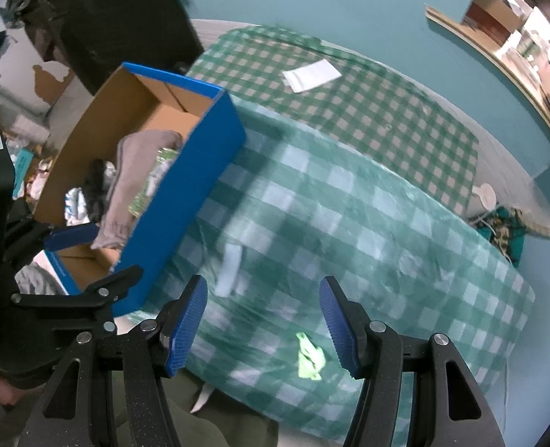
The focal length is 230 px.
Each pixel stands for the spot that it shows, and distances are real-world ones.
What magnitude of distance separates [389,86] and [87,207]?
0.915 meters

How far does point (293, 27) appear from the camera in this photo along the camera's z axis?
2.145 feet

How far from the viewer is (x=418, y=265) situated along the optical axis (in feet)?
0.878

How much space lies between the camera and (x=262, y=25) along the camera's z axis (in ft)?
2.278

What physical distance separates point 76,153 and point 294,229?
0.360 meters

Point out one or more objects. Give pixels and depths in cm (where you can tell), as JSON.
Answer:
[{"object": "dark cabinet", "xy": [121, 25]}, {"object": "blue-sided cardboard box", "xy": [193, 182], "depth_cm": 24.9}, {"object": "white paper", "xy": [312, 75], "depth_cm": 69.4}, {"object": "white strip", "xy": [231, 268], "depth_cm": 27.8}, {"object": "green checked tablecloth", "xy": [384, 223], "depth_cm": 28.1}]

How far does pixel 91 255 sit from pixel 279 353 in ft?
1.097

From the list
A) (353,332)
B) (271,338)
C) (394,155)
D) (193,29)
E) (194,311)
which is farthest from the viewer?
(193,29)

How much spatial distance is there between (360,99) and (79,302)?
0.832 m

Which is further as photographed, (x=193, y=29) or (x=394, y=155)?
(x=193, y=29)

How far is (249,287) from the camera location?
11.15 inches

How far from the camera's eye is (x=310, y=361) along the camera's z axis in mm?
241

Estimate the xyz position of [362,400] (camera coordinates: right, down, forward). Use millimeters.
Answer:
(26, 51, 49)

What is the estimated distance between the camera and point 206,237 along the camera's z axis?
0.298 metres

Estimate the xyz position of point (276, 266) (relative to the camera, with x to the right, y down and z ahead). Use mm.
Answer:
(2, 53, 285)

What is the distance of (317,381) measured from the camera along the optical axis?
254mm

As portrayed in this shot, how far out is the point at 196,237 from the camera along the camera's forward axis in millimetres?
299
